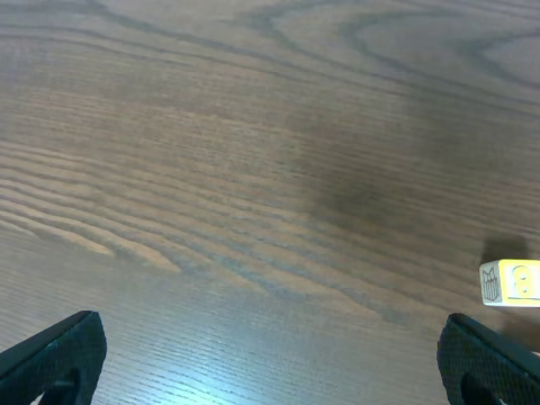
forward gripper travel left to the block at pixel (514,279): 12.4 cm
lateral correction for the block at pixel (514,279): right
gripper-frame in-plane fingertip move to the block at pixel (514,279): 16.4 cm to the right, 8.0 cm down
